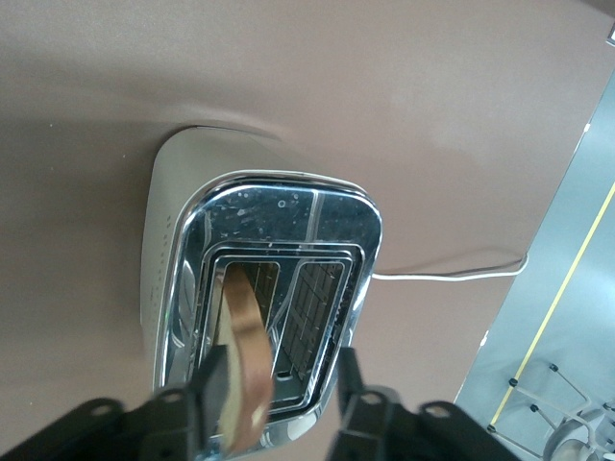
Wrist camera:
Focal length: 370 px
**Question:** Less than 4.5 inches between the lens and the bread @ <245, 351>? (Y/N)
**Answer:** N

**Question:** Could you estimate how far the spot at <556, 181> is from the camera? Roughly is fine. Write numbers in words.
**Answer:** Twenty-six inches

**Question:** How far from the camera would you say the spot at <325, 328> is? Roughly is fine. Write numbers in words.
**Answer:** Twelve inches

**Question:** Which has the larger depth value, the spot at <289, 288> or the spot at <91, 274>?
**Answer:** The spot at <91, 274>

